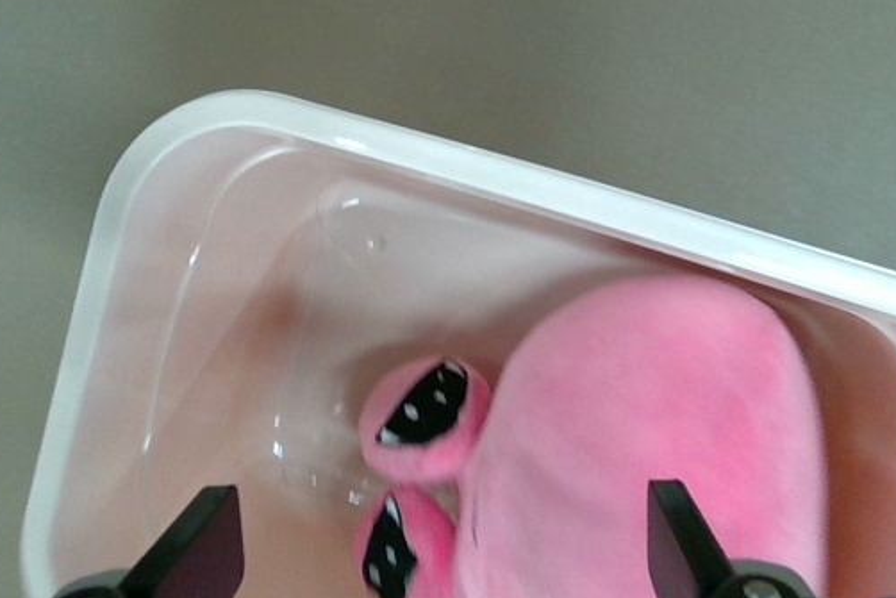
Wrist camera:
[INFO] alignment offset from the gripper's centerline to the box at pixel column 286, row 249 (millimeters): left: 95 / up: 34
[INFO] side offset from the gripper to the plush toy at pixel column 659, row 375 (millimeters): right: 74
